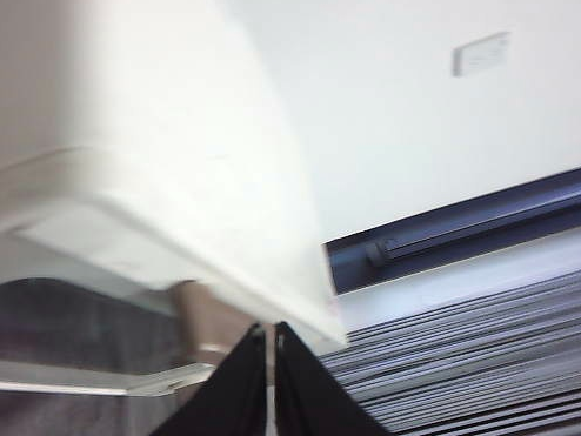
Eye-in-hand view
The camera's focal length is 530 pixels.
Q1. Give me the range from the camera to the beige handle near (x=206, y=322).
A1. 19.5 centimeters

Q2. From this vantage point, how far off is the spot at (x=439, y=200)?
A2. 155.1 centimeters

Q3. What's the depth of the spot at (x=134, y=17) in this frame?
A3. 16.8 centimeters

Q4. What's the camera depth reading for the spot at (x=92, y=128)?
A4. 12.9 centimeters

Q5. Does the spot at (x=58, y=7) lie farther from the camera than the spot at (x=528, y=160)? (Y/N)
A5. N

